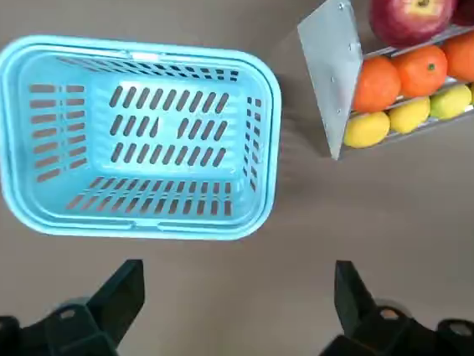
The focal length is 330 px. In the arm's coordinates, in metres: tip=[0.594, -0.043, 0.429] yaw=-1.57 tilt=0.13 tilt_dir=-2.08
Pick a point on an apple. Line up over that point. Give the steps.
Apple: pixel (414, 1)
Spot straight below the gripper: (231, 144)
Gap right in the picture ≈ 0.173 m
Gap up in the picture ≈ 0.170 m
Picture right, in the arm's axes = (cos(yaw), sin(yaw)) = (cos(-1.57), sin(-1.57)) = (0.001, -1.000)
Picture up, in the arm's axes = (-sin(yaw), cos(yaw)) = (1.000, 0.001)
Move = gap right · picture right + gap up · picture up = 0.173 · (0.001, -1.000) + 0.170 · (1.000, 0.001) = (0.170, -0.173) m
New position = tip + move = (0.594, -0.043) + (0.170, -0.173) = (0.764, -0.216) m
Distance to move = √(0.170² + (-0.173)²) = 0.243 m
Already lined up (within 0.02 m)? 0.243 ≥ 0.02, so no
